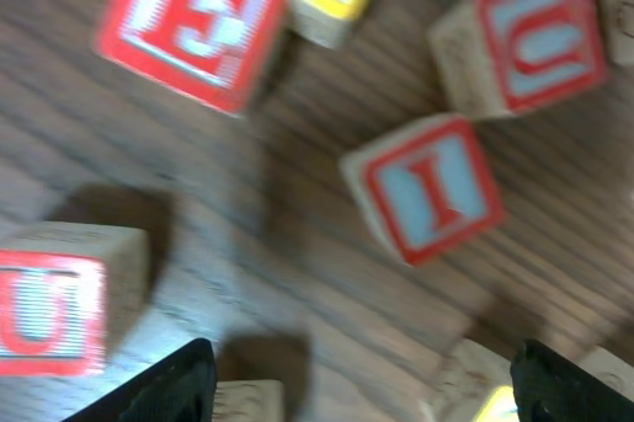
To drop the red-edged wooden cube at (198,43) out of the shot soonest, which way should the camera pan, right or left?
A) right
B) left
A)

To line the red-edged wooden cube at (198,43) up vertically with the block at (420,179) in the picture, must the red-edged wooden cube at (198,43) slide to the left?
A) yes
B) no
B)

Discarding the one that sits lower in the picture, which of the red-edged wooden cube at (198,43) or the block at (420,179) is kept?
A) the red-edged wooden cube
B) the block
A)

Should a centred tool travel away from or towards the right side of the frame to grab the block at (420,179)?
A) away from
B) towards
B)

